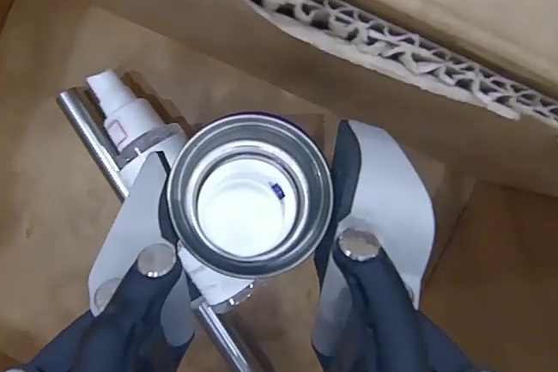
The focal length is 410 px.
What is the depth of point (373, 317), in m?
0.075
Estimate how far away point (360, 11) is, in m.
0.087
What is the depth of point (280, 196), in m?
0.099
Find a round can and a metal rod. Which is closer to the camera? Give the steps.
Round can: at (249, 185), depth ≈ 10.0 cm
Metal rod: at (245, 368), depth ≈ 23.8 cm
Compare the depths: 10.0 < 23.8
Closer: round can
